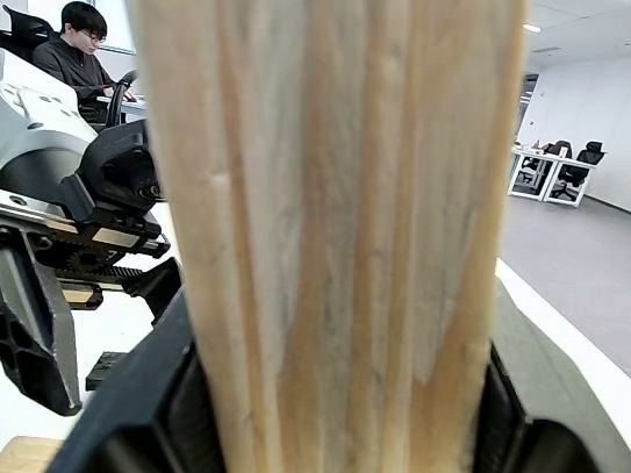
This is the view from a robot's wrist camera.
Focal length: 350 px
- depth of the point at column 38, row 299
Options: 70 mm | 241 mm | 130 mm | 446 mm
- 130 mm
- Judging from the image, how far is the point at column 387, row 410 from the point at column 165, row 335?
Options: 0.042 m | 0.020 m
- 0.042 m
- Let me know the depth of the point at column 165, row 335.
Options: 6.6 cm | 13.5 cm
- 6.6 cm
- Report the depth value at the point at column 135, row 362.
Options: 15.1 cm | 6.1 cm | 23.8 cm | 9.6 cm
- 6.1 cm
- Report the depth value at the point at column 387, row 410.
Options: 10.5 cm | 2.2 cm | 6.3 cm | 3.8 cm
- 6.3 cm
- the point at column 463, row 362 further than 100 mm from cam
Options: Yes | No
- No
